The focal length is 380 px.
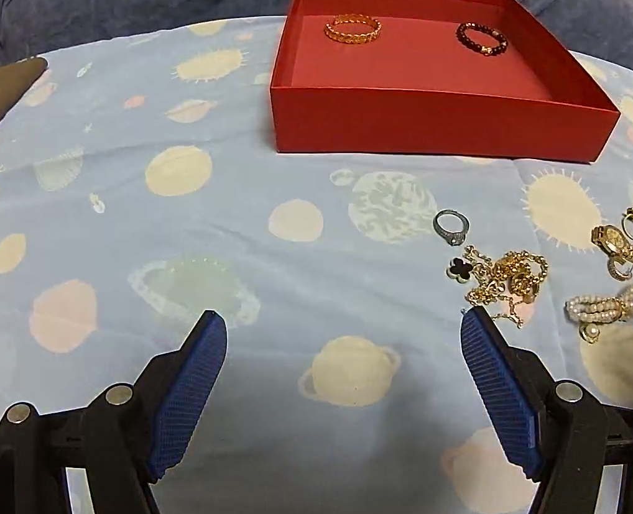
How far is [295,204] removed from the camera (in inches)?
8.48

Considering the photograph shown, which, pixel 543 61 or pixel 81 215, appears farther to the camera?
pixel 543 61

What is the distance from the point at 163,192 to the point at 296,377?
13.7 centimetres

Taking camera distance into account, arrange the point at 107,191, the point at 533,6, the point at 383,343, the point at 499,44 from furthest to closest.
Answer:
the point at 533,6, the point at 499,44, the point at 107,191, the point at 383,343

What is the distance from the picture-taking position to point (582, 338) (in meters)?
0.164

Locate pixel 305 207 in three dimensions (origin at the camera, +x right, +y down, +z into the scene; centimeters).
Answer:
(-0.6, -2.8, 21.4)

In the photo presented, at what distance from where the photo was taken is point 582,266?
18.8 cm

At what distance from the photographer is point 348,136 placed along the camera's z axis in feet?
0.739

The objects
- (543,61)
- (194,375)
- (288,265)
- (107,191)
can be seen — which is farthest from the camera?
(543,61)

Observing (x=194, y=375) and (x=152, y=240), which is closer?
(x=194, y=375)

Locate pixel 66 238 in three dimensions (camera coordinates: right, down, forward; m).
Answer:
(-0.155, -0.007, 0.203)

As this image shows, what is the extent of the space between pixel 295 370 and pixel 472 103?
0.175 meters

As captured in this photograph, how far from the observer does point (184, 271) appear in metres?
0.191

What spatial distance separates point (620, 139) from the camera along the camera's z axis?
0.250 m

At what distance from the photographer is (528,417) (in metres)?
0.068

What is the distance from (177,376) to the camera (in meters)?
0.087

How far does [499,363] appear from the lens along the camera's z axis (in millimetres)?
86

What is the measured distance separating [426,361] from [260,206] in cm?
12.2

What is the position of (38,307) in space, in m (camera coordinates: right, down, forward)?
(-0.158, 0.033, 0.177)

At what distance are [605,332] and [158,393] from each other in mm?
210

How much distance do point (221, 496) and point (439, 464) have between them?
0.090 m

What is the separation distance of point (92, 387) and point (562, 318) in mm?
237

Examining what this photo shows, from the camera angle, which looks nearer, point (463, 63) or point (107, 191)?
point (107, 191)
